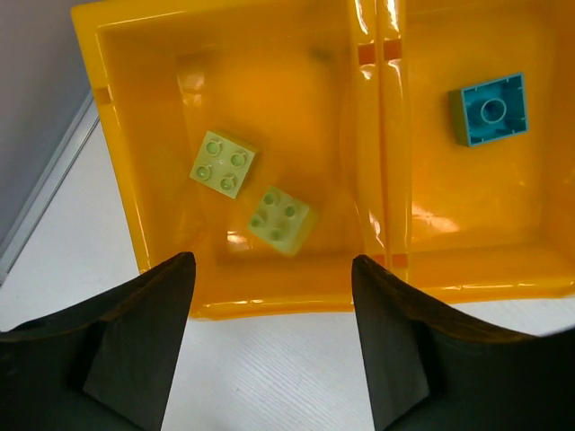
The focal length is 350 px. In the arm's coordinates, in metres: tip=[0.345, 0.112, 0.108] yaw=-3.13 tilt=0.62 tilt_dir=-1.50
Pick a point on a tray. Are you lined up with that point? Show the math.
Tray: at (379, 135)
Spot straight below the gripper: (281, 215)
Offset right in the image ≈ 0.045 m
Offset up in the image ≈ 0.051 m
Image right, in the arm's axes = (cos(yaw), sin(yaw)) = (cos(-3.13), sin(-3.13)) = (-1.000, -0.012)
Image up, in the arm's axes = (-sin(yaw), cos(yaw)) = (0.012, -1.000)
Move = offset right × image right + offset up × image up = 0.045 × (-1.000, -0.012) + 0.051 × (0.012, -1.000) = (-0.044, -0.052) m
Goal = tip + move = (0.345, 0.112) + (-0.044, -0.052) = (0.301, 0.060) m
Length of the move = √((-0.044)² + (-0.052)²) = 0.068 m
Lined up (within 0.02 m)? 0.068 ≥ 0.02, so no
